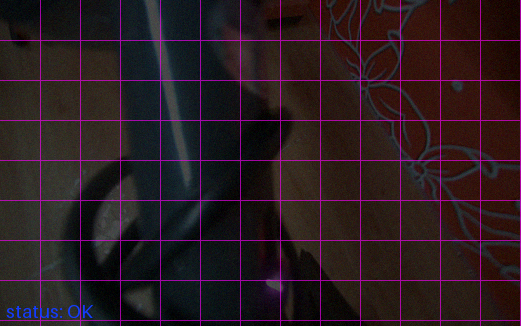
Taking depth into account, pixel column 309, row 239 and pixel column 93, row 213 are 0.326m apart.
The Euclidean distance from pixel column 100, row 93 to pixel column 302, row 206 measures 0.413m.
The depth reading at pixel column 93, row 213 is 0.056m.
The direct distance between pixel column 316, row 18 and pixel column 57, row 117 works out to 0.644m.
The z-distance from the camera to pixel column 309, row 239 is 0.323m.
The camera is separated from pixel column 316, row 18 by 0.534m.
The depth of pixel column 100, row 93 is 0.326m.
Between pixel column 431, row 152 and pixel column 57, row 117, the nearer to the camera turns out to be pixel column 57, row 117.
